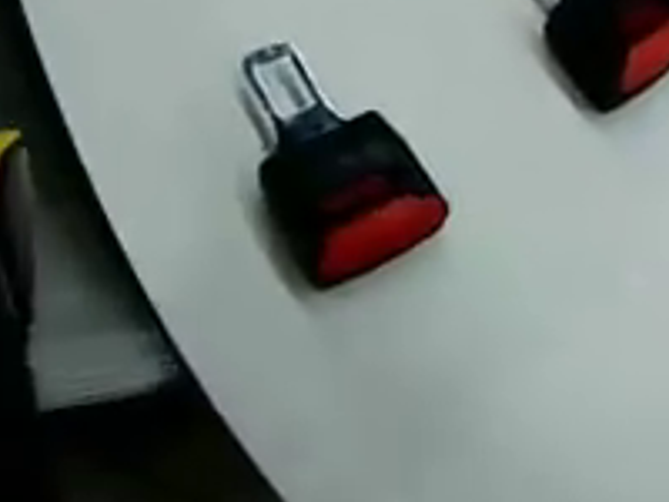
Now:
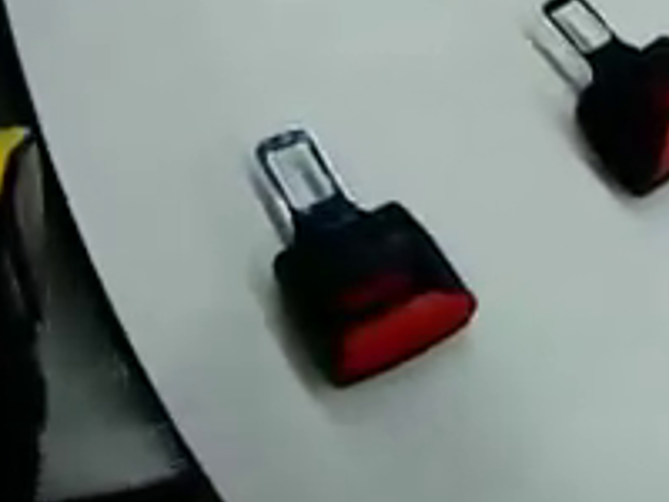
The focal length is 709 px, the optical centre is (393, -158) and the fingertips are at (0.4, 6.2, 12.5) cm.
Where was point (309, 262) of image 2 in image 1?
[292, 170]
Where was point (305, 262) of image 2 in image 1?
[288, 169]
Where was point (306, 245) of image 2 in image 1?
[288, 154]
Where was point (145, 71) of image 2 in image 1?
out of view
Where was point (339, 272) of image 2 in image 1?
[321, 179]
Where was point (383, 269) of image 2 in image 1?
[362, 175]
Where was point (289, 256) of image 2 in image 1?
[273, 163]
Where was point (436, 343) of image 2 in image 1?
[412, 245]
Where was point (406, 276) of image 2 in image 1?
[384, 182]
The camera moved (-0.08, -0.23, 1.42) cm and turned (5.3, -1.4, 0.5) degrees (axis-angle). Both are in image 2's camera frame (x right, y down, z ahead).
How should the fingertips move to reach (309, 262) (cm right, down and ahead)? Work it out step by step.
Same point in image 1: (292, 170)
Lens distortion: too large to triangulate
Estimated depth ≈ 18.3 cm
Right of the camera ≈ -2.5 cm
Down from the camera ≈ 12.5 cm
From the fingertips = (right, down, depth) − fingertips = (-2.5, 12.5, 18.3) − (0.4, 6.2, 12.5) = (-2.9, 6.3, 5.8) cm
Would the fingertips close on that exact spot? no
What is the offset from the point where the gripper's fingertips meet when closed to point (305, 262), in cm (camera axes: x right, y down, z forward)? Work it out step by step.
Same point in image 1: (288, 169)
Lens distortion: too large to triangulate
Estimated depth ≈ 18.4 cm
Right of the camera ≈ -2.6 cm
Down from the camera ≈ 12.5 cm
From the fingertips = (right, down, depth) − fingertips = (-2.6, 12.5, 18.4) − (0.4, 6.2, 12.5) = (-3.0, 6.3, 5.9) cm
Would the fingertips close on that exact spot? no
